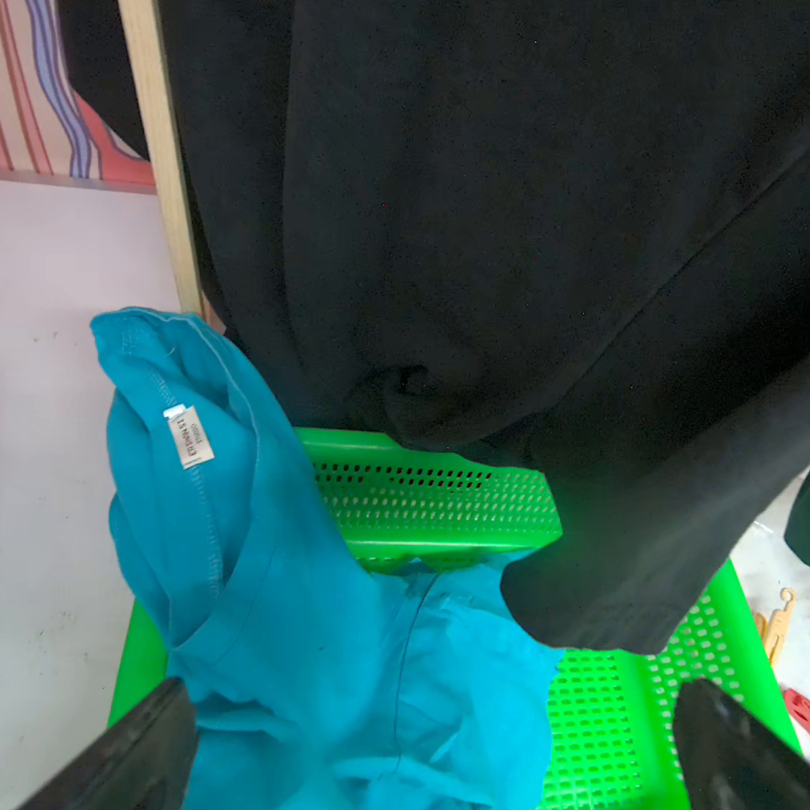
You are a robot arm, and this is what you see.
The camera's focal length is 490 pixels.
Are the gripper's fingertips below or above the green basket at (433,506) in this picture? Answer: below
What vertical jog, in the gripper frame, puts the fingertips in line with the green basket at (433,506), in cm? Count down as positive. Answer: 13.1
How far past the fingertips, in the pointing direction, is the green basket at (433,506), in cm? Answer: 24.7
